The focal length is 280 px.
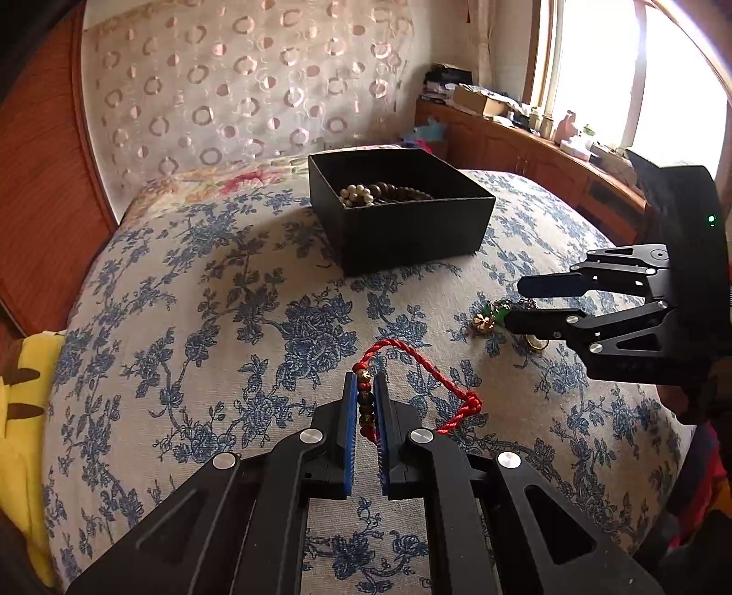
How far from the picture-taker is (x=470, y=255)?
0.768 feet

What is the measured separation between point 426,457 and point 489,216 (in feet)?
0.661

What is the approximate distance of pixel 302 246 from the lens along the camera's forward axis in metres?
0.231

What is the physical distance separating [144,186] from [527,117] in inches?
87.81

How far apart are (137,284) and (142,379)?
0.369 ft

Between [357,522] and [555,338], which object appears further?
[555,338]

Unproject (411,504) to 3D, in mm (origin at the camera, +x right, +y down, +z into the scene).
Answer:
(21, 90, 108)

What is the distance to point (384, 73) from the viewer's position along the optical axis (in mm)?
1500

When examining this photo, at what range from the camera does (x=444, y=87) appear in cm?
153.4

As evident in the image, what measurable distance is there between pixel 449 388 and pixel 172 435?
0.158 metres

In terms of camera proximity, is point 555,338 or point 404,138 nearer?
point 555,338

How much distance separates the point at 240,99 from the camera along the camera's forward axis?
133.4cm

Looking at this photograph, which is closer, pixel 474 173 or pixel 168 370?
pixel 168 370

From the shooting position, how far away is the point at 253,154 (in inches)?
65.85

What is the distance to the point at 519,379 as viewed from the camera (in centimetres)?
15.4

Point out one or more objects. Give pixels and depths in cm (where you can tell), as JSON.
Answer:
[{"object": "yellow cushion", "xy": [23, 412]}, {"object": "black box", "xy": [398, 215], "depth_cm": 17.9}, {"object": "patterned curtain", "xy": [252, 78]}, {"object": "cluttered wooden sideboard", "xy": [526, 142], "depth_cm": 110.8}, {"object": "red cord bracelet", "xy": [423, 366]}, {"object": "blue floral bedspread", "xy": [206, 298], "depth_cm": 18.7}]

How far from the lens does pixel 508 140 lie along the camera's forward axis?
121.5cm

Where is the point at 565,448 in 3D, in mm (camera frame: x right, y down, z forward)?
(118, 81, 120)
